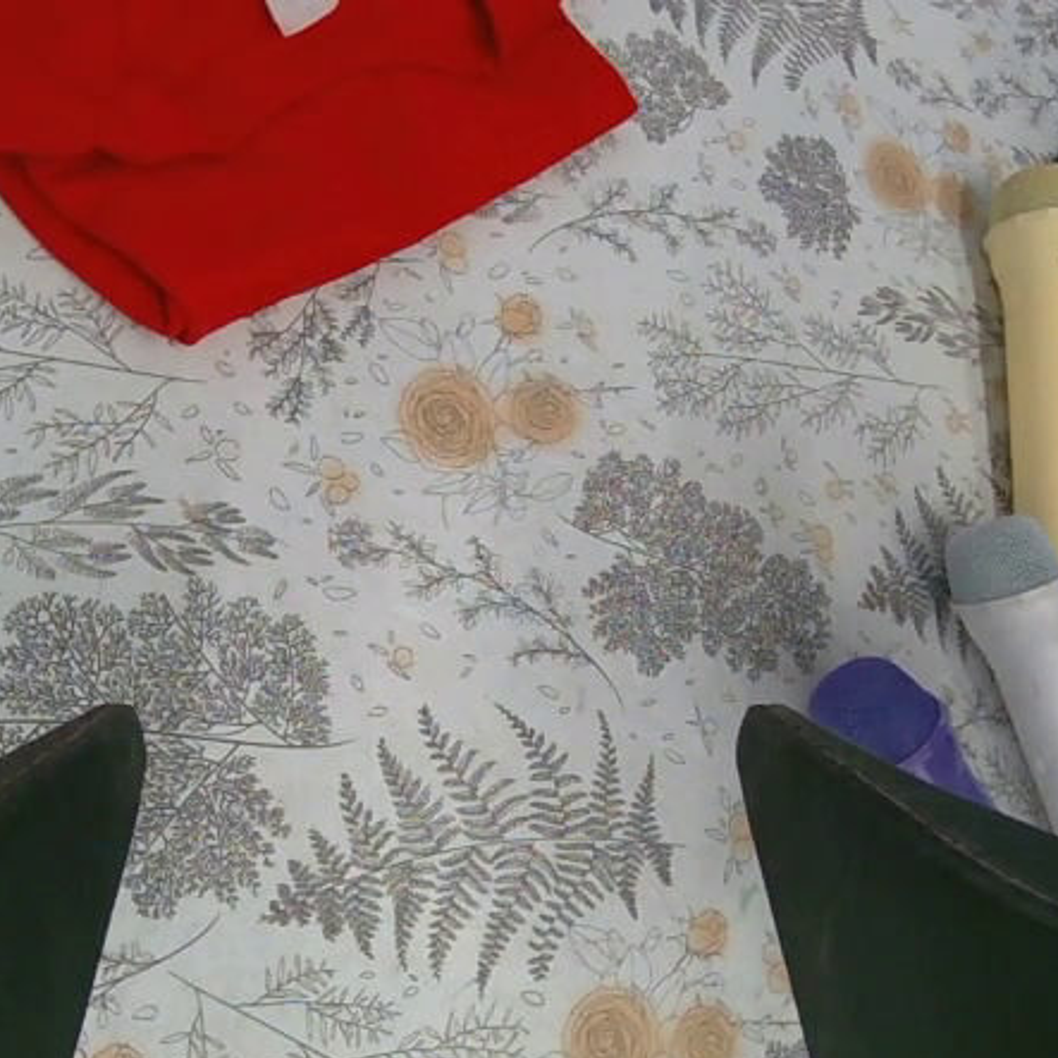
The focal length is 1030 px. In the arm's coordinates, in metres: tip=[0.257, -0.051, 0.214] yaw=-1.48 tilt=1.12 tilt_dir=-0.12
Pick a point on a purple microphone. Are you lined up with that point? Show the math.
Purple microphone: at (875, 705)
Going straight down, the gripper lands at: (207, 758)
Error right in the image ~ 0.245 m
Error up in the image ~ 0.022 m
Image right, in the arm's axes = (cos(yaw), sin(yaw)) = (cos(-1.48), sin(-1.48)) = (0.091, -0.996)
Image up, in the arm's axes = (-sin(yaw), cos(yaw)) = (0.996, 0.091)
Move = error right * image right + error up * image up = 0.245 * (0.091, -0.996) + 0.022 * (0.996, 0.091) = (0.044, -0.242) m
New position = tip + move = (0.257, -0.051) + (0.044, -0.242) = (0.301, -0.293) m
Length of the move = sqrt(0.044**2 + (-0.242)**2) = 0.246 m
Lined up (within 0.02 m)? 0.246 >= 0.02, so no
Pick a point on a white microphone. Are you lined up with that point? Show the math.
White microphone: at (1009, 574)
Going straight down, the gripper lands at: (207, 758)
Error right in the image ~ 0.325 m
Error up in the image ~ 0.080 m
Image right, in the arm's axes = (cos(yaw), sin(yaw)) = (cos(-1.48), sin(-1.48)) = (0.091, -0.996)
Image up, in the arm's axes = (-sin(yaw), cos(yaw)) = (0.996, 0.091)
Move = error right * image right + error up * image up = 0.325 * (0.091, -0.996) + 0.080 * (0.996, 0.091) = (0.109, -0.316) m
New position = tip + move = (0.257, -0.051) + (0.109, -0.316) = (0.366, -0.367) m
Length of the move = sqrt(0.109**2 + (-0.316)**2) = 0.334 m
Lined up (within 0.02 m)? 0.334 >= 0.02, so no
